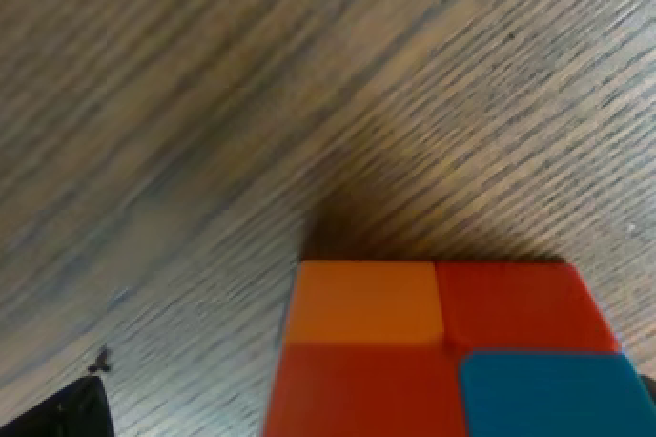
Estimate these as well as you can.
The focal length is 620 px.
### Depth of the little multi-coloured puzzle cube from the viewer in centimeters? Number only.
7.4

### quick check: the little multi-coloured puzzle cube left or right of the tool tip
right

